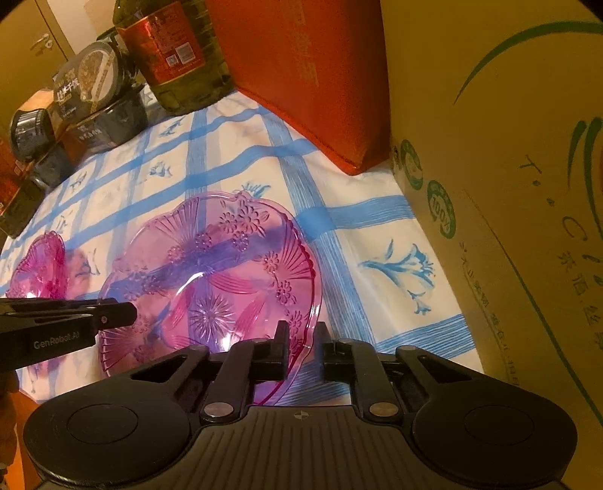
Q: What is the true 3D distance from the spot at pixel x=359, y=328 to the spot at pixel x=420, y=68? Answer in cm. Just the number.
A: 16.9
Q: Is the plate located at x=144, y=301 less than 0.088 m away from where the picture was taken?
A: Nope.
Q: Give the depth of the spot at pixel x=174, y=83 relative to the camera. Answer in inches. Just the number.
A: 14.3
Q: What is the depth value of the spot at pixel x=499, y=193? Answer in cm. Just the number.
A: 9.9
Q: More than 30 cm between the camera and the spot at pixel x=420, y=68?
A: Nope.
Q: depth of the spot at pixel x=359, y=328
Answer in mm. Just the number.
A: 183
